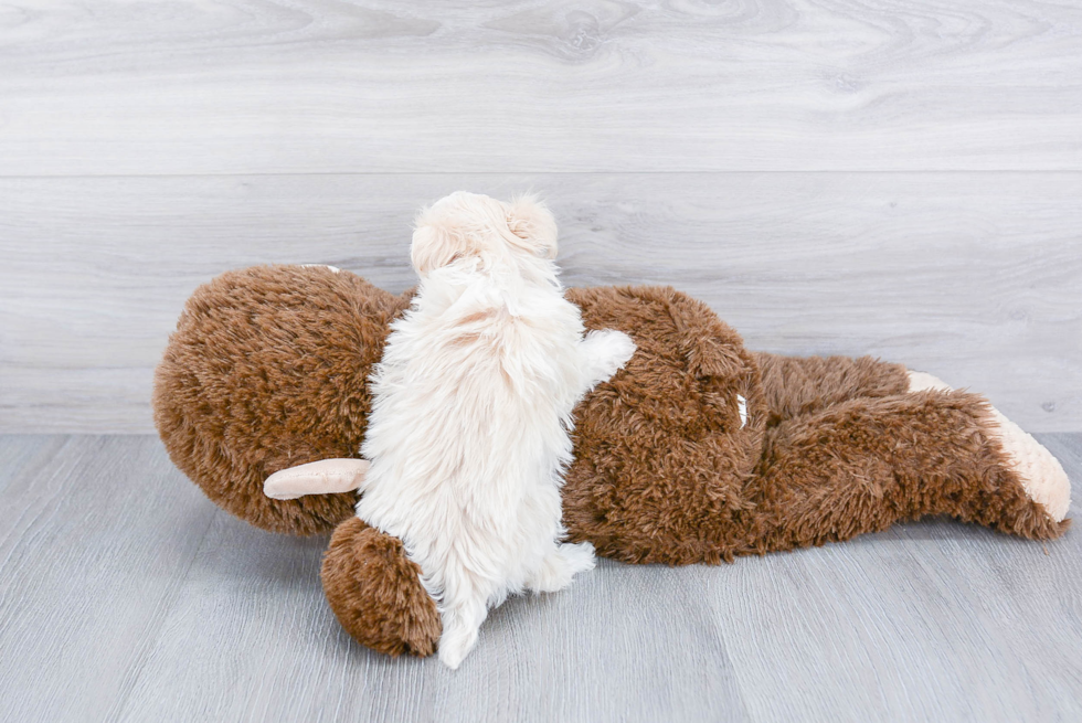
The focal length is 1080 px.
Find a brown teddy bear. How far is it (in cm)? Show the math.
Position in the image: (630, 438)
Opposite edges: (154, 405), (1061, 471)
Size in pixels = √((1061 − 154)² + (471 − 405)²) = 909 px
Physical size ≈ 58.0 cm
Distance from the camera = focal length × physical size / size in pixels = 1080 × 58.0 / 909 = 68.9 cm
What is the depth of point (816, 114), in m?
0.79
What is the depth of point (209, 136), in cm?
79.5
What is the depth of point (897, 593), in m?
0.69
